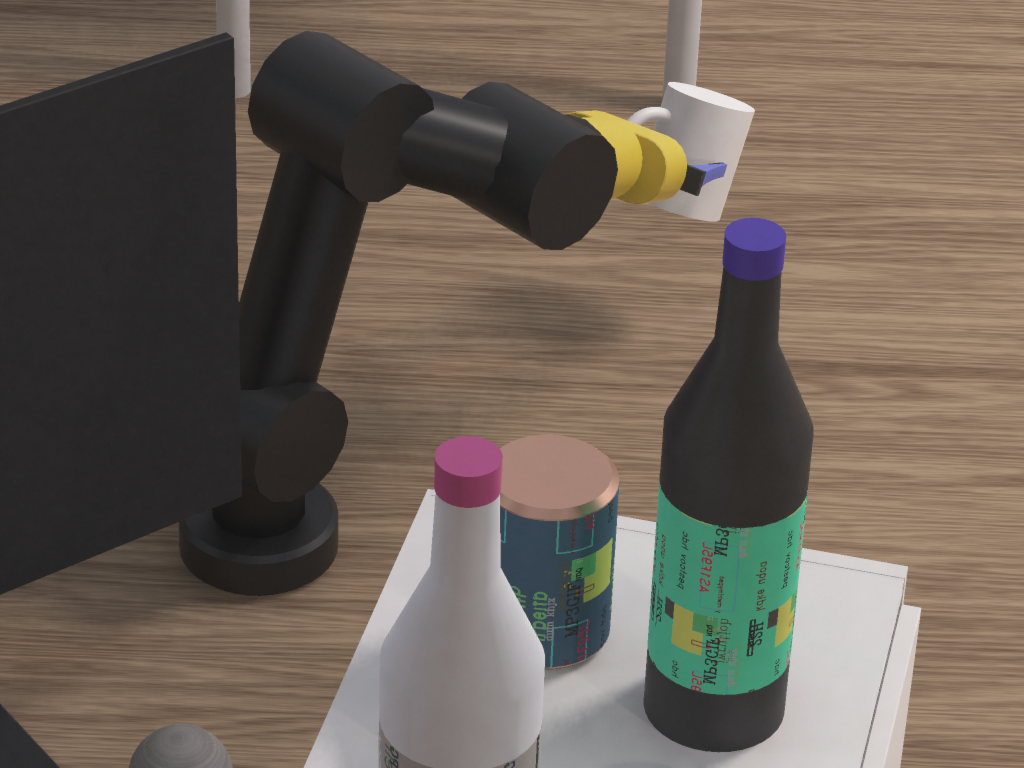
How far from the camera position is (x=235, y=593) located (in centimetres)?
232.5

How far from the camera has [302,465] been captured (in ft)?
7.497

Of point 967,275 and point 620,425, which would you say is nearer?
point 620,425

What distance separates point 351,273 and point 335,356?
115 millimetres

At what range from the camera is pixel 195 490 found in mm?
2177

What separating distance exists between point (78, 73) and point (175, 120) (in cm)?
90.8

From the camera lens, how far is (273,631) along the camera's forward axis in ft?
7.531

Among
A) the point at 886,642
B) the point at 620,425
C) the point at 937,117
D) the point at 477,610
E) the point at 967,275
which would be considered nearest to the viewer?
the point at 477,610

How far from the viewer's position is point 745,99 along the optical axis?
9.503ft

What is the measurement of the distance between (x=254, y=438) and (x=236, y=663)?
0.154 m

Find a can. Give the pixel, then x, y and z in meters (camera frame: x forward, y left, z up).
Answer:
(560, 541), at (1.773, -0.026, -0.083)

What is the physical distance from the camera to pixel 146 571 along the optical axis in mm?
2344

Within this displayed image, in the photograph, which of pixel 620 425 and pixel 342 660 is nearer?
pixel 342 660

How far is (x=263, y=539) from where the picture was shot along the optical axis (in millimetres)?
2321

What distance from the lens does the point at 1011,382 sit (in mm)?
2564

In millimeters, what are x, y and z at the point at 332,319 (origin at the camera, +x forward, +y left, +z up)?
(2264, 121, 43)

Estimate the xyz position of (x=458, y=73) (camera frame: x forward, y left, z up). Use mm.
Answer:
(2917, 46, 269)

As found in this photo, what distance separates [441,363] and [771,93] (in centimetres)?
50.2
